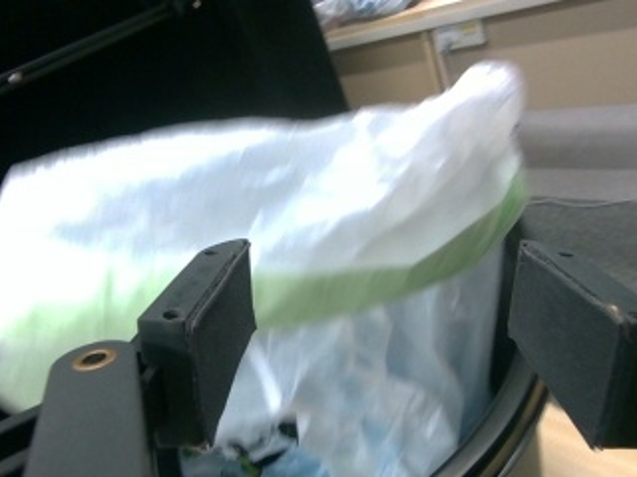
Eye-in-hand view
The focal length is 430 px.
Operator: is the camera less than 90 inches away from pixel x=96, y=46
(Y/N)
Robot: Y
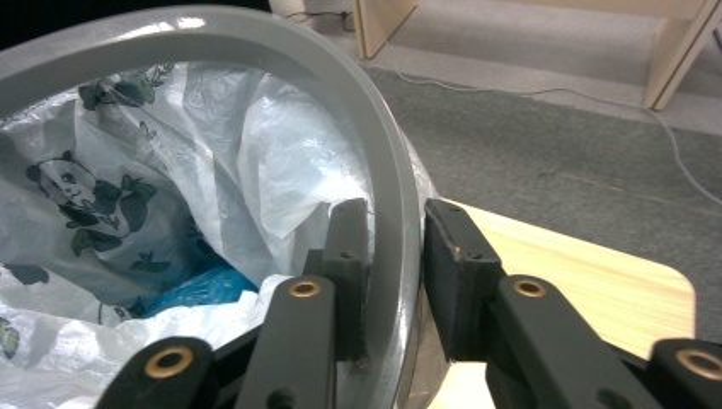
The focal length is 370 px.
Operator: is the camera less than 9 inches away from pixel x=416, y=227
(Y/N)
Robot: Y
